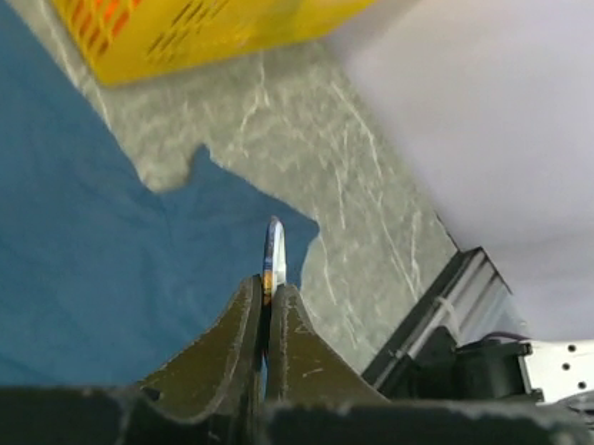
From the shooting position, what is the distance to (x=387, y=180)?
2.602 ft

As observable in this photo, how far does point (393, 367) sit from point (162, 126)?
0.383 meters

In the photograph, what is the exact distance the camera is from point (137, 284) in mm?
492

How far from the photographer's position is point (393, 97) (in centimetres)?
84.5

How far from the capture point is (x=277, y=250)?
0.510 ft

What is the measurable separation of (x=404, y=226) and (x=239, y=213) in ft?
0.928

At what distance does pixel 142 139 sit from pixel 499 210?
535 millimetres

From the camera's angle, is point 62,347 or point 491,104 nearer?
point 62,347

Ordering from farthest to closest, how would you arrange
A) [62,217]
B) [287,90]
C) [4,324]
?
1. [287,90]
2. [62,217]
3. [4,324]

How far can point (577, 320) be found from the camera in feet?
2.757

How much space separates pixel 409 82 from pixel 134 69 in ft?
1.428

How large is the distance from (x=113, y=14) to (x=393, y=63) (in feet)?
1.506

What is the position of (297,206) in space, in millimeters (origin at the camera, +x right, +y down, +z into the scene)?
(1, -19, 661)

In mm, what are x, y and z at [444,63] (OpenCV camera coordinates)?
(205, -221, 777)

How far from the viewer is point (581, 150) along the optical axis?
2.387ft

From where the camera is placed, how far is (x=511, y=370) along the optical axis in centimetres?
55.9

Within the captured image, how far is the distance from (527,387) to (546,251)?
328 millimetres

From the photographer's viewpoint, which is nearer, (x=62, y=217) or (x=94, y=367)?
(x=94, y=367)

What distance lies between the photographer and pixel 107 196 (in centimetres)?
50.5

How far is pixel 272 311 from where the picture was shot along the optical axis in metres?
0.122

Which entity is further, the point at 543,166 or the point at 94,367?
the point at 543,166

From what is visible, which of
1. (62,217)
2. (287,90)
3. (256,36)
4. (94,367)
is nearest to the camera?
(94,367)

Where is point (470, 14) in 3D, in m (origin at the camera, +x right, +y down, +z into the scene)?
(0.226, -0.271, 0.729)
